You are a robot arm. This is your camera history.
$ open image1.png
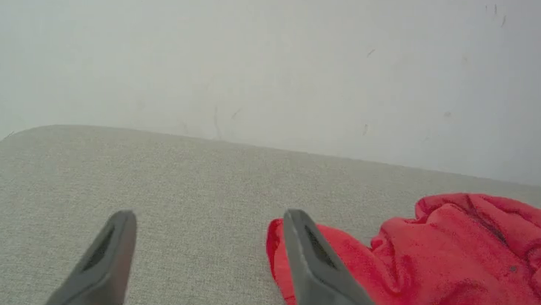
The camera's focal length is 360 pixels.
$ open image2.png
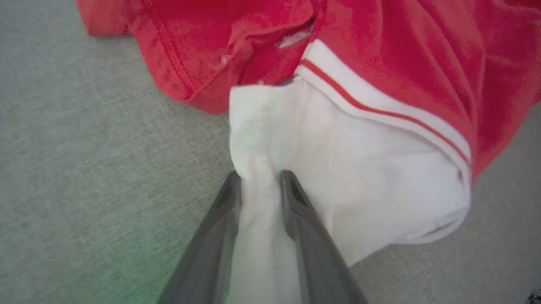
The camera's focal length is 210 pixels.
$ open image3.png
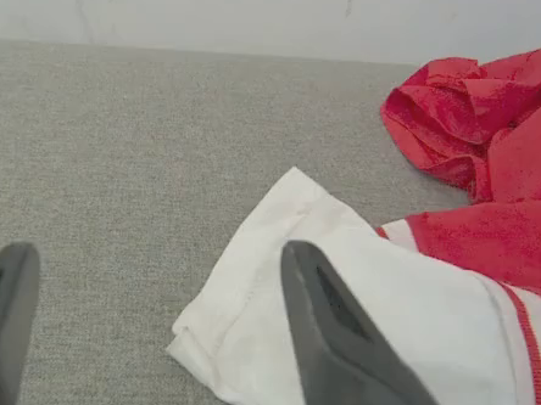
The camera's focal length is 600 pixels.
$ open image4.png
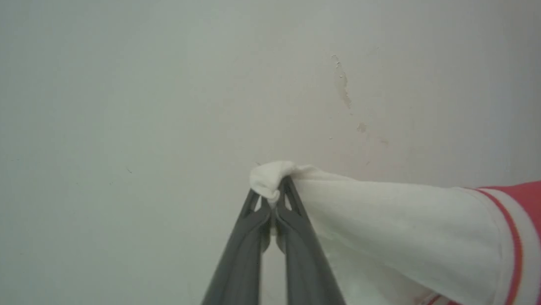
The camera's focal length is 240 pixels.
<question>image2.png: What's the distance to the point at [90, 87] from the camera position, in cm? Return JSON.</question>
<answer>{"estimate_cm": 9.8}</answer>
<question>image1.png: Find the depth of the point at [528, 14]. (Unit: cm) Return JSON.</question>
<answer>{"estimate_cm": 60.9}</answer>
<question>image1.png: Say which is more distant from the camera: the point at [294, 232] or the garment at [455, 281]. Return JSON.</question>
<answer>{"estimate": "garment at [455, 281]"}</answer>
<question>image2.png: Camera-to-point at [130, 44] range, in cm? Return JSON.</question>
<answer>{"estimate_cm": 10.7}</answer>
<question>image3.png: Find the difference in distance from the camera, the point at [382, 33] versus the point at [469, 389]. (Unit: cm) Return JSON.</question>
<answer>{"estimate_cm": 46.1}</answer>
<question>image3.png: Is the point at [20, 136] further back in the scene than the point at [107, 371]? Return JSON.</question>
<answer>{"estimate": true}</answer>
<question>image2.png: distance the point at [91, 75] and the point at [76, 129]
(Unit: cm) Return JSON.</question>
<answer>{"estimate_cm": 2.9}</answer>
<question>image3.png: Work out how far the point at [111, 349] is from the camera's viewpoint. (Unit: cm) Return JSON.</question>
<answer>{"estimate_cm": 21.2}</answer>
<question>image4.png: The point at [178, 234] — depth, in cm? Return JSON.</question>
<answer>{"estimate_cm": 39.8}</answer>
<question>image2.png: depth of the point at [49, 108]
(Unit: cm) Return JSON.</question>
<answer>{"estimate_cm": 9.1}</answer>
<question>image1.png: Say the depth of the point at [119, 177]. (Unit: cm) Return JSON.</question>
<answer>{"estimate_cm": 38.2}</answer>
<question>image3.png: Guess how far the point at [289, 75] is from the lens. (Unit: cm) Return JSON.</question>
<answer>{"estimate_cm": 43.3}</answer>
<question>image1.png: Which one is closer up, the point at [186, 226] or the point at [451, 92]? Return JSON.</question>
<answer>{"estimate": "point at [186, 226]"}</answer>
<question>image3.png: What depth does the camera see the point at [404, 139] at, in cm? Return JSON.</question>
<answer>{"estimate_cm": 35.7}</answer>
